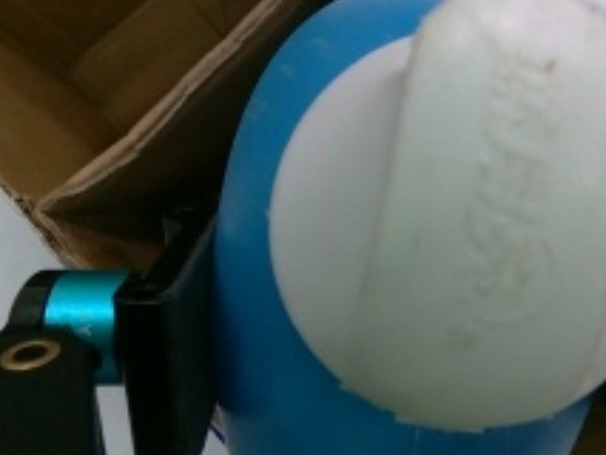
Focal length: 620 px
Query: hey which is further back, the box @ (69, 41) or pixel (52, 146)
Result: box @ (69, 41)
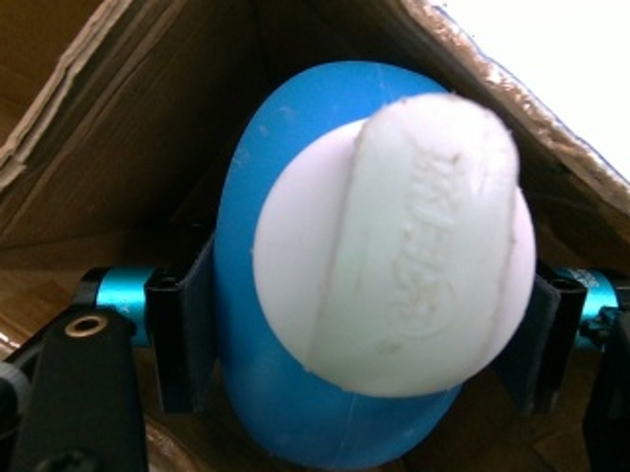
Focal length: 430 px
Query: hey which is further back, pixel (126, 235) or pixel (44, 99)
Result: pixel (126, 235)
